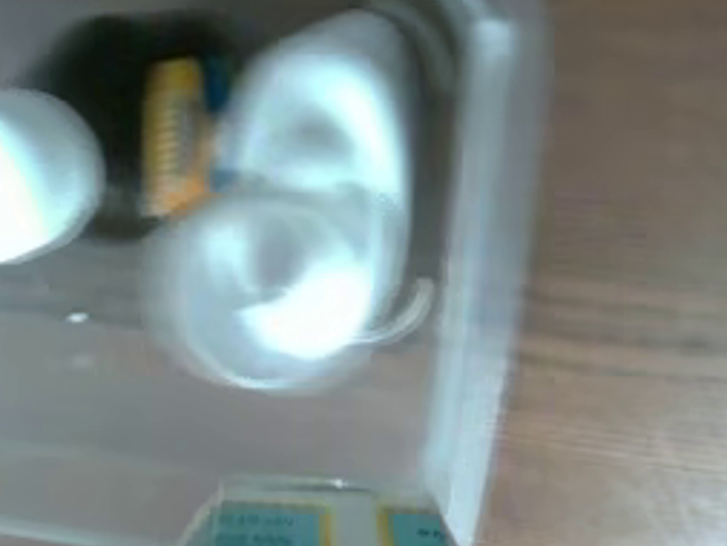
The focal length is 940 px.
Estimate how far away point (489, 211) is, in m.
0.263
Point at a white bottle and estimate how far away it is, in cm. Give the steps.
Pixel: (274, 265)
Opposite edges: (218, 157), (404, 252)
Size in the image = √((404 - 218)² + (252 - 157)²) = 209 px
Real size ≈ 3.8 cm
Depth = focal length · real size / size in the image = 940 · 3.8 / 209 = 17.1 cm
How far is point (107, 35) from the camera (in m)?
0.269
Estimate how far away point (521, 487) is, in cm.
29.4
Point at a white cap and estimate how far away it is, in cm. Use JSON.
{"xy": [1, 170], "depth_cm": 16.5}
